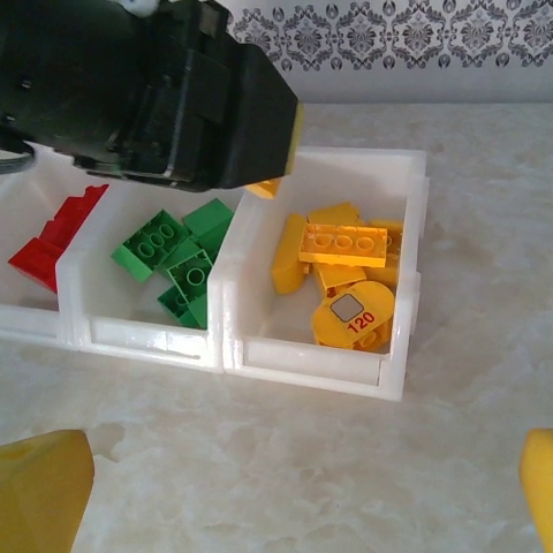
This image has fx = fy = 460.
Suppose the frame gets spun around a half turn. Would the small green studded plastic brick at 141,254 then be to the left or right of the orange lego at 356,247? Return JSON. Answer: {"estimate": "right"}
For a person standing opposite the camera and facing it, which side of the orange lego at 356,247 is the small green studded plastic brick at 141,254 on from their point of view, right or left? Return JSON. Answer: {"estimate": "right"}
